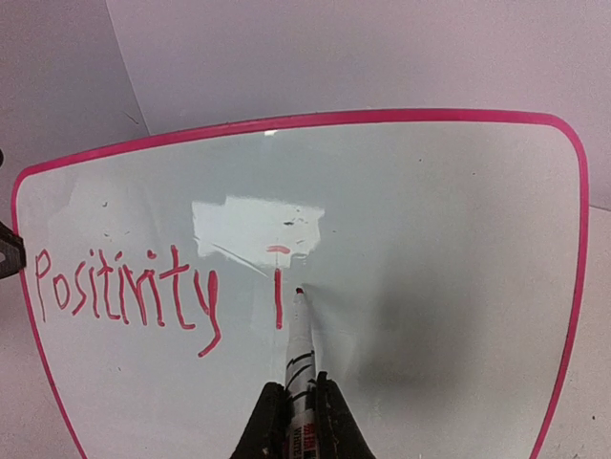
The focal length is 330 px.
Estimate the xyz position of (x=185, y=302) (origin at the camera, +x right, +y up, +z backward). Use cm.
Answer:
(-5.7, -3.6, -15.6)

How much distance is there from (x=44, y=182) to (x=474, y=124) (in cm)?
23.8

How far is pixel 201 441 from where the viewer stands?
0.167 m

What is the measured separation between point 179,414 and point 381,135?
0.186 metres

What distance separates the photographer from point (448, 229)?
0.135 meters

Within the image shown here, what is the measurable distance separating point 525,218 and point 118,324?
8.61 inches

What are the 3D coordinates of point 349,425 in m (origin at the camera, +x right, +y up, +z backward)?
(0.013, -0.048, -0.071)

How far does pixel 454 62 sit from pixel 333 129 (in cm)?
41.1

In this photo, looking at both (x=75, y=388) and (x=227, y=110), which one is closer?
(x=75, y=388)

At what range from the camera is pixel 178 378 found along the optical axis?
0.162 meters

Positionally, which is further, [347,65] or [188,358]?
[347,65]

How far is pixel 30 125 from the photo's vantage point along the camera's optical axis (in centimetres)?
52.9

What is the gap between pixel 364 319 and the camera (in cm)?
14.5

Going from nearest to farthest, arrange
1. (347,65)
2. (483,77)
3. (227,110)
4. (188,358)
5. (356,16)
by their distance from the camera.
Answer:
(188,358), (483,77), (356,16), (347,65), (227,110)

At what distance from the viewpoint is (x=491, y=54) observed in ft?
1.234

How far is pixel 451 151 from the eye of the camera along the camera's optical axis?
0.427 feet

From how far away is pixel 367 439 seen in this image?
6.00 inches

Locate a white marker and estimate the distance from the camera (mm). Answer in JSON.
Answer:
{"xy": [300, 336], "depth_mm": 113}
